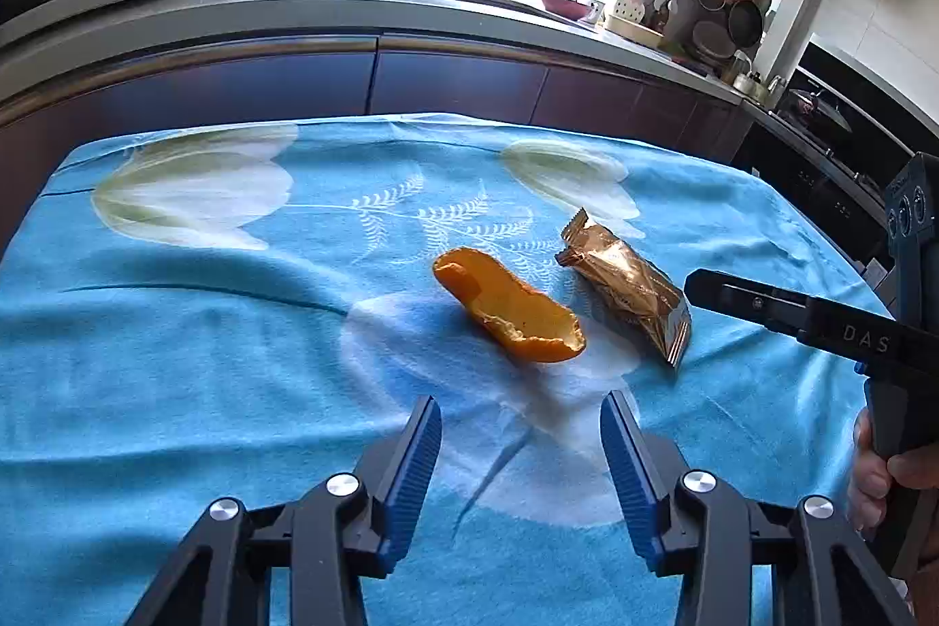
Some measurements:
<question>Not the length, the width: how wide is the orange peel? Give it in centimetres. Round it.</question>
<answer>Probably around 3 centimeters.</answer>
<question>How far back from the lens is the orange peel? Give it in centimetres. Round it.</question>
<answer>Depth: 19 centimeters.</answer>
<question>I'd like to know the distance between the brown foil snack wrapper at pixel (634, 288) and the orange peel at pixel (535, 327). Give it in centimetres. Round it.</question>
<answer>About 7 centimeters.</answer>
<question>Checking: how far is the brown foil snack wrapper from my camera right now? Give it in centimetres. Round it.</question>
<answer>23 centimeters.</answer>
